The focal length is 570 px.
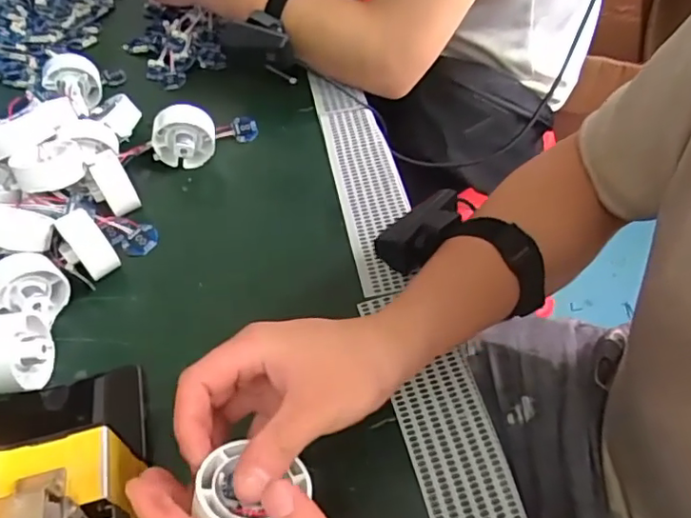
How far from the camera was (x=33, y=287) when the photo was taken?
42.2 cm

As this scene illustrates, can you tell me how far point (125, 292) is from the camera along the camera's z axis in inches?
18.12

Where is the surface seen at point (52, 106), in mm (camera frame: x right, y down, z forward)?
(-264, -138, 518)

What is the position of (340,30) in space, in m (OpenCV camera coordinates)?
(-0.005, -0.216, 0.544)

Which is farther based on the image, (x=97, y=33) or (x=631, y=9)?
(x=631, y=9)

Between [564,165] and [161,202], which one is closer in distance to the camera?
[564,165]

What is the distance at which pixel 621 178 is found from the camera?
36.8cm

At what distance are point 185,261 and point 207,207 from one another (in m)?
0.06

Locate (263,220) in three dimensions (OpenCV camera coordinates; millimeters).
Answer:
(-71, -33, 498)

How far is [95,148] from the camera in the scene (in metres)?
0.51

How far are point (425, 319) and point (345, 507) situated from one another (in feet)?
0.42

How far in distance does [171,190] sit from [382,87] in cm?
22.8

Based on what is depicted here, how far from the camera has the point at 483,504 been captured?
0.34 meters

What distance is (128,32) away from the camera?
0.70m

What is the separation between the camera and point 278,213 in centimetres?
50.1

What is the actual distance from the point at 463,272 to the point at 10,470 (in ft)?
0.89

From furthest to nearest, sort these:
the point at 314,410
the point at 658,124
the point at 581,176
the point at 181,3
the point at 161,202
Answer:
the point at 181,3
the point at 161,202
the point at 581,176
the point at 658,124
the point at 314,410

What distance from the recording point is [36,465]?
0.969 feet

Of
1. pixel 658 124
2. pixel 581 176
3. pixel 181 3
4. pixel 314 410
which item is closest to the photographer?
pixel 314 410

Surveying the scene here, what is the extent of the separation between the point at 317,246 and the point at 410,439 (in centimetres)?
17.7

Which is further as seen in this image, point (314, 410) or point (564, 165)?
point (564, 165)

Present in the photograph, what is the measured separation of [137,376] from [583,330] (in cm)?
43.8

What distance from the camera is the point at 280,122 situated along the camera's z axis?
0.58m
